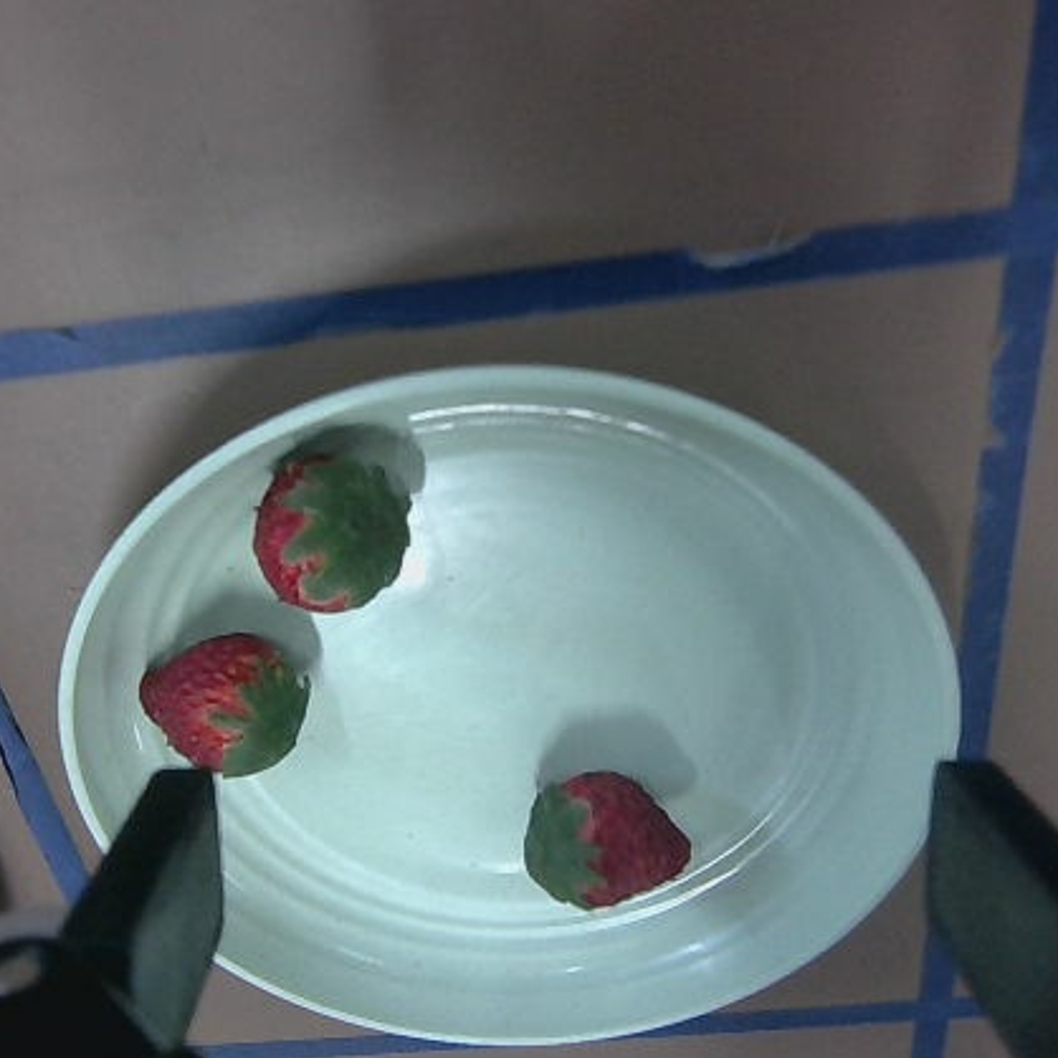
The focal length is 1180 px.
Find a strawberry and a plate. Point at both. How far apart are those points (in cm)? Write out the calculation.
Strawberry: pixel (603, 841), depth ≈ 27.9 cm
Plate: pixel (644, 588), depth ≈ 26.0 cm
Difference across the image ≈ 6.1 cm
Depth difference = 27.9 − 26.0 = 1.9 cm
Total distance = √(difference across the image² + depth difference²) = √(6.1² + 1.9²) = 6.4 cm
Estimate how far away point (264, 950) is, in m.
0.30
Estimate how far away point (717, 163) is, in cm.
21.4
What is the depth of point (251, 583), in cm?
25.9
